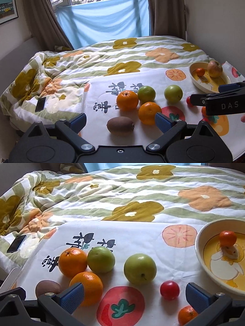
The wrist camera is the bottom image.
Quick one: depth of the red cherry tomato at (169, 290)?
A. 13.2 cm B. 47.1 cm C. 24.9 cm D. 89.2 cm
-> C. 24.9 cm
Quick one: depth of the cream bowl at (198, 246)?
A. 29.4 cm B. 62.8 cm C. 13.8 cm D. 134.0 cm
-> A. 29.4 cm
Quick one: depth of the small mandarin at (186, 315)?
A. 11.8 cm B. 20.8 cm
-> B. 20.8 cm
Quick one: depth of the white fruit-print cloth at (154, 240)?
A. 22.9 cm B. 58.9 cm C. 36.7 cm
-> C. 36.7 cm
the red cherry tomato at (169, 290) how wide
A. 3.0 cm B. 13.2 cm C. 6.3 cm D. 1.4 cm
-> A. 3.0 cm
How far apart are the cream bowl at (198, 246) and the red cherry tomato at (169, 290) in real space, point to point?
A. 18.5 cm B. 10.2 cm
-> B. 10.2 cm
